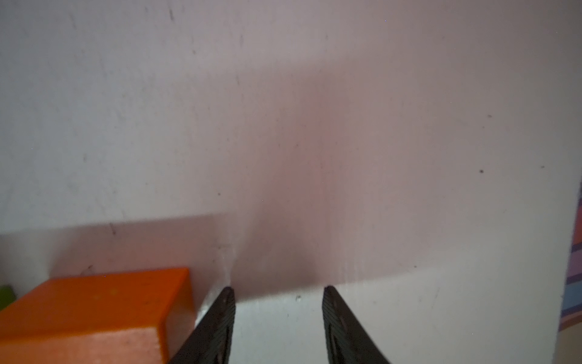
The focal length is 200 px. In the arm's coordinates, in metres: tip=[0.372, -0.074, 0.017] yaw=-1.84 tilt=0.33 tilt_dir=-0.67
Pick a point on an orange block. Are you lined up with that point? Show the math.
Orange block: pixel (122, 317)
Spot straight below the gripper: (281, 286)
Gap right in the image ≈ -0.056 m
Gap up in the image ≈ 0.014 m (as if seen from straight overhead; perspective puts the point's pixel below the landing spot)
Image right, in the arm's axes = (cos(yaw), sin(yaw)) = (cos(-1.84), sin(-1.84)) = (-0.266, -0.964)
Image up, in the arm's axes = (-sin(yaw), cos(yaw)) = (0.964, -0.266)
Move = gap right × image right + gap up × image up = -0.056 × (-0.266, -0.964) + 0.014 × (0.964, -0.266) = (0.028, 0.050) m
New position = tip + move = (0.372, -0.074) + (0.028, 0.050) = (0.400, -0.024) m
Distance to move = √(0.028² + 0.050²) = 0.057 m
Lined up (within 0.02 m)? 0.057 ≥ 0.02, so no
